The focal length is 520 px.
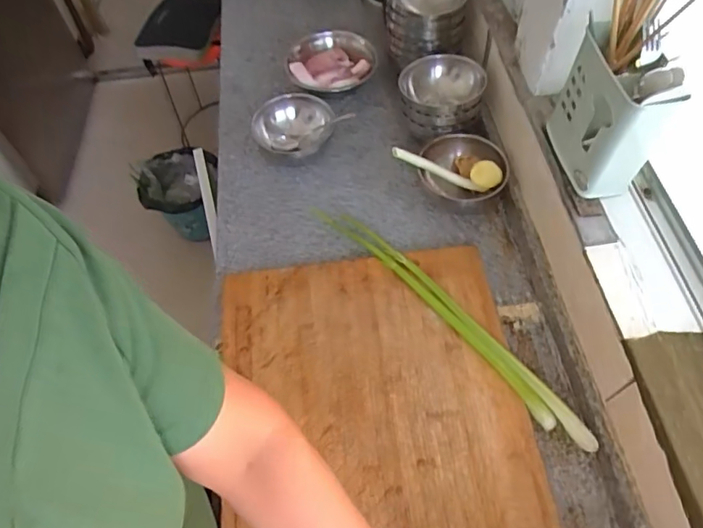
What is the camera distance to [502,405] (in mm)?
658

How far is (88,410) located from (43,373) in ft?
0.098

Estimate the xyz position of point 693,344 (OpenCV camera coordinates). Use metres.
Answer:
(0.373, 0.088, 0.562)

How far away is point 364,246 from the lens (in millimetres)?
828

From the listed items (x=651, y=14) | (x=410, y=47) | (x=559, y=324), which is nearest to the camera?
(x=651, y=14)

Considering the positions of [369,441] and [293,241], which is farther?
[293,241]

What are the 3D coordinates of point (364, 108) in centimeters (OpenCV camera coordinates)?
(2.5, -30.8, 102.1)

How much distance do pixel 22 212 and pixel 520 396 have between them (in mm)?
606

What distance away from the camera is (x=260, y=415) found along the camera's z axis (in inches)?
15.46

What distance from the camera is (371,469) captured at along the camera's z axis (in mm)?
635

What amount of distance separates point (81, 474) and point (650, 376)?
1.752 feet

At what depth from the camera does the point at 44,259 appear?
242 mm

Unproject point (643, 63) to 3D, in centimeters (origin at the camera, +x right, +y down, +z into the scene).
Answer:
(34.2, -23.5, 60.3)

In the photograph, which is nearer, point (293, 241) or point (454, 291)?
point (454, 291)

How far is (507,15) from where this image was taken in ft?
2.905

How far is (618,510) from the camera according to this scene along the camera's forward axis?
0.598 m

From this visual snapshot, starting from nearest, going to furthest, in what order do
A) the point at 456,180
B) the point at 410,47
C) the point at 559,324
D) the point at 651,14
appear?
the point at 651,14, the point at 559,324, the point at 456,180, the point at 410,47

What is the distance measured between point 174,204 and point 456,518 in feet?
4.384

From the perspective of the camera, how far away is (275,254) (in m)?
0.858

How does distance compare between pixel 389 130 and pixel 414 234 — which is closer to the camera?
pixel 414 234

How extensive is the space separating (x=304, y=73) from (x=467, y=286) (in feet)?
1.759

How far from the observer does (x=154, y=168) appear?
1710 millimetres

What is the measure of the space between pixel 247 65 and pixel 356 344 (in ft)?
2.469
